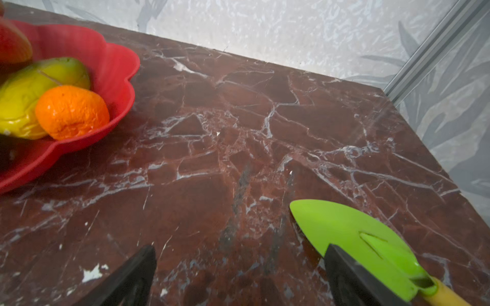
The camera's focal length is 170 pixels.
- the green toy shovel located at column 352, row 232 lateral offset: 10 cm right
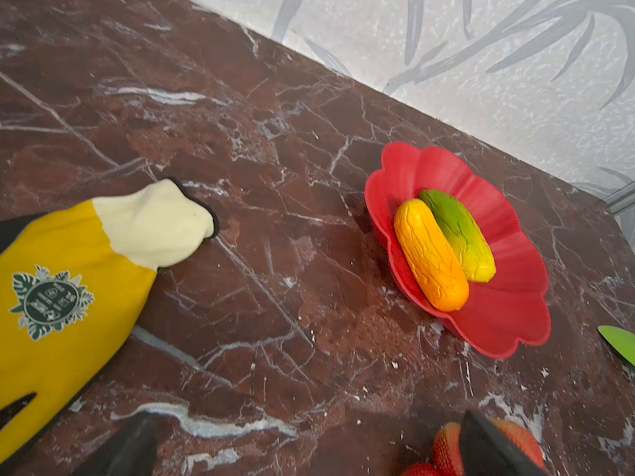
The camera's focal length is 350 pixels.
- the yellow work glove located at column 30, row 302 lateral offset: 16 cm left
